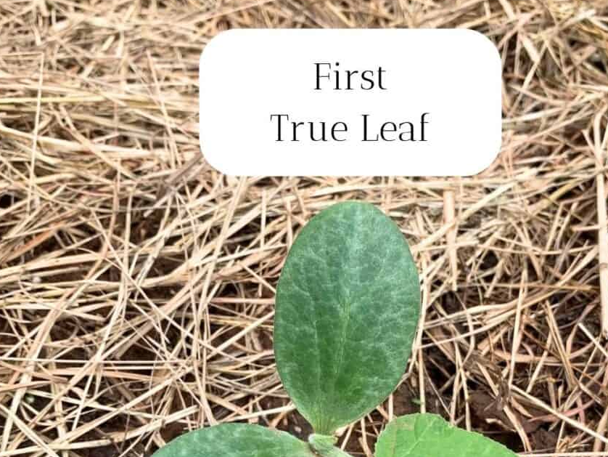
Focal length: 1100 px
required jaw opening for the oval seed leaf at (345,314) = 34 millimeters
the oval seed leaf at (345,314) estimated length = 56 millimeters
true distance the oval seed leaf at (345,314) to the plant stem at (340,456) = 34 millimeters
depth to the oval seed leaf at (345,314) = 261 millimeters
